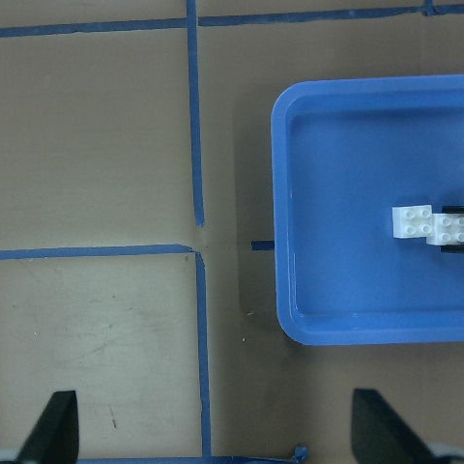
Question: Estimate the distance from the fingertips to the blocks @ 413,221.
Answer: 14.9 inches.

